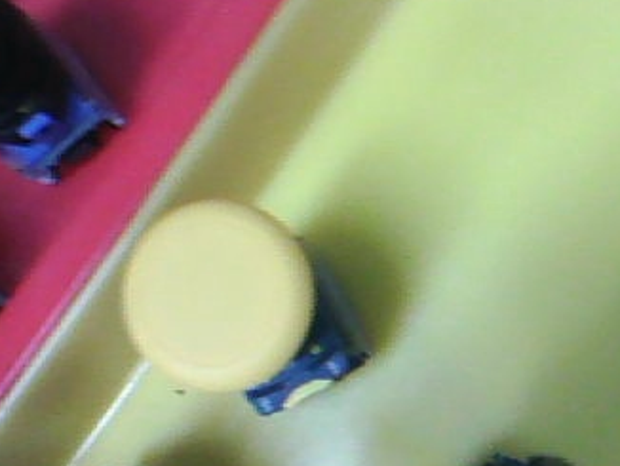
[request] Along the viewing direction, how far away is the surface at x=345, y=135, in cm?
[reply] Around 26.3 centimeters.
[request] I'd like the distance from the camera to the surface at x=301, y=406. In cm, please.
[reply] Roughly 25.1 centimeters from the viewpoint.
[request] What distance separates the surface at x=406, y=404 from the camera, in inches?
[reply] Around 9.7 inches.
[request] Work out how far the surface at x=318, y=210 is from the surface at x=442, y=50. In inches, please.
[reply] My estimate is 2.2 inches.
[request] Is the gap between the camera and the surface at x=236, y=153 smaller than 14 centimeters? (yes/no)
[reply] no
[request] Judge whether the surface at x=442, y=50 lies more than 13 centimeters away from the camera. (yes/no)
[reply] yes
